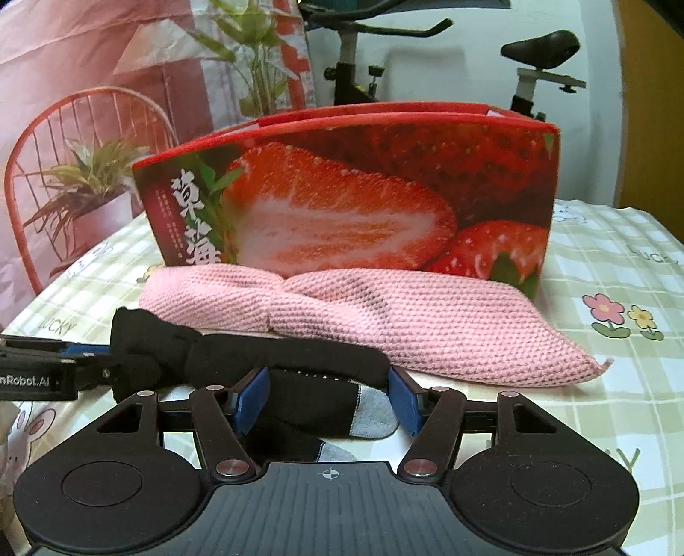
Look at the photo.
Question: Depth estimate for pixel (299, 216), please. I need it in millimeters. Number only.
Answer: 199

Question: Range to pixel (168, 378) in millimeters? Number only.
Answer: 175

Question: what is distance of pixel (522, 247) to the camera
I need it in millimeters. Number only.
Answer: 162

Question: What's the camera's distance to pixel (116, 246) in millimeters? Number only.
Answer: 440

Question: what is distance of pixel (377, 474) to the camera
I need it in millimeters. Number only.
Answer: 55

